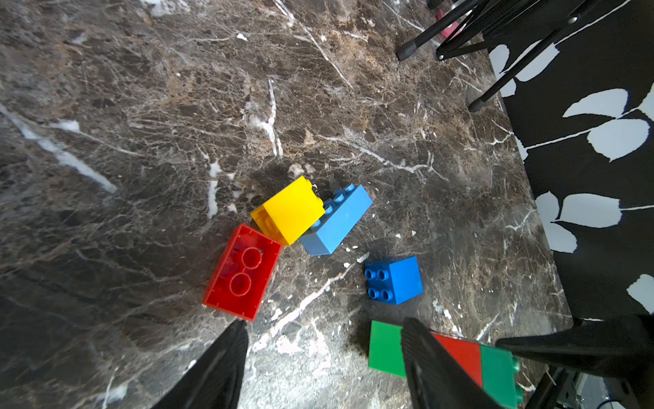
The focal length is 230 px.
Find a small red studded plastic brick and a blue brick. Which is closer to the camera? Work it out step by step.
Small red studded plastic brick: pixel (237, 286), depth ≈ 14.2 cm
Blue brick: pixel (346, 208), depth ≈ 18.7 cm
Compare the depths: 14.2 < 18.7
Closer to the camera: small red studded plastic brick
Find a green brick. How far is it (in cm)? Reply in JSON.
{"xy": [385, 358], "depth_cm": 17.7}
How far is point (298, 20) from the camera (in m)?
0.250
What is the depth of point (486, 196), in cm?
40.2
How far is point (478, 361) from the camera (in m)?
0.162
